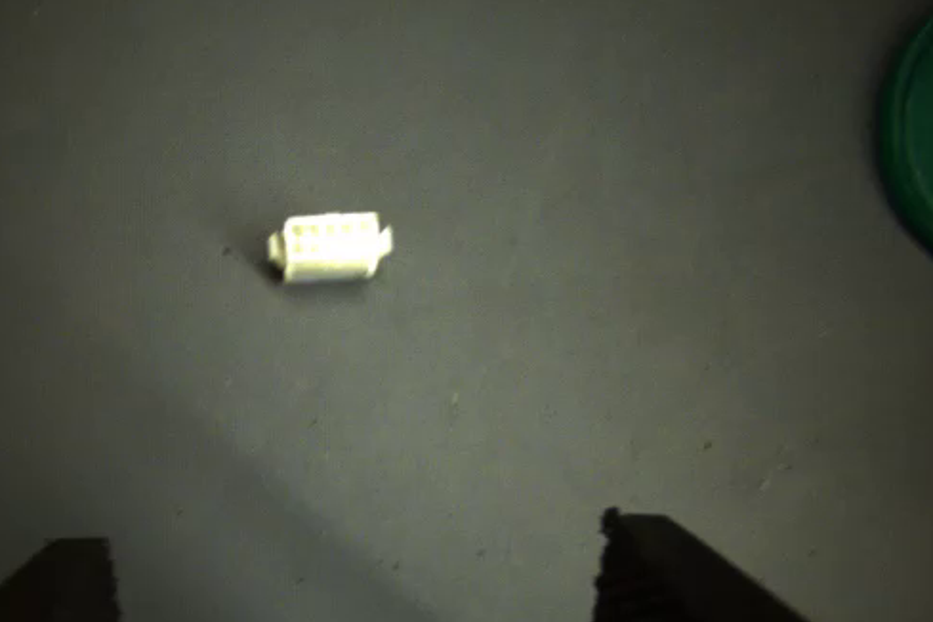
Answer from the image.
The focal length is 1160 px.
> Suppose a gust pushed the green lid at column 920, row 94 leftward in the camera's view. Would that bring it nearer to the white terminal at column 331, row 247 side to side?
yes
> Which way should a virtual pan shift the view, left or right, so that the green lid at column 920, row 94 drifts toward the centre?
right
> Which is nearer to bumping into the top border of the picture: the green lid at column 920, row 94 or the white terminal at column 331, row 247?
the green lid
